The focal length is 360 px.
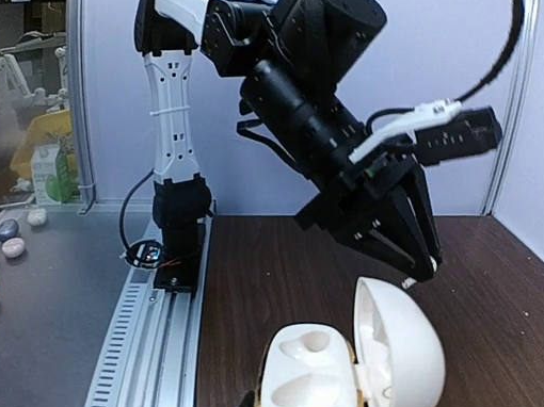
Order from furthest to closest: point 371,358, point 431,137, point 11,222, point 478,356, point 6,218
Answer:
point 6,218, point 11,222, point 478,356, point 431,137, point 371,358

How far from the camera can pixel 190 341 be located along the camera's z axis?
439 millimetres

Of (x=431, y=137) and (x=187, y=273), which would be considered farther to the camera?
(x=187, y=273)

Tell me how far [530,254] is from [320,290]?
0.511 m

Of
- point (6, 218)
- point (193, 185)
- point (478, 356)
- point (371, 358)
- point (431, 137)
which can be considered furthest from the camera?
point (6, 218)

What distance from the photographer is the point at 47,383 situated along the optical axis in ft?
1.139

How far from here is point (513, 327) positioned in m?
0.458

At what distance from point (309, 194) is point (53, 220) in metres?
0.575

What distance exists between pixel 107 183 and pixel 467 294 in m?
0.766

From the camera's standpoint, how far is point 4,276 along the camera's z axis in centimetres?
51.1

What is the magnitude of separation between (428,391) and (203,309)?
476 mm

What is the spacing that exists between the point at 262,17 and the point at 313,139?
11.0cm

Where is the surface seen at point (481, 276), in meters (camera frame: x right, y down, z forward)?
(0.389, 0.135, 0.587)

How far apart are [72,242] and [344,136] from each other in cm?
59.1

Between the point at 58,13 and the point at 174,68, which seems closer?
the point at 174,68

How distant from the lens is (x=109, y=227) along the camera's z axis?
0.684 metres

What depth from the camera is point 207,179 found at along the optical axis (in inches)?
30.68

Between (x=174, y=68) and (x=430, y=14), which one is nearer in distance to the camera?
(x=174, y=68)

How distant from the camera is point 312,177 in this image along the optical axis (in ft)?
0.845

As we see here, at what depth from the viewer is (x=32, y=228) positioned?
65.8 cm

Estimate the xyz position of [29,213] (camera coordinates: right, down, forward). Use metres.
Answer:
(-0.534, 0.018, 0.674)

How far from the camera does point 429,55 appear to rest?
696mm

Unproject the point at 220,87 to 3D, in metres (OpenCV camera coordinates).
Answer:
(-0.105, -0.231, 0.696)
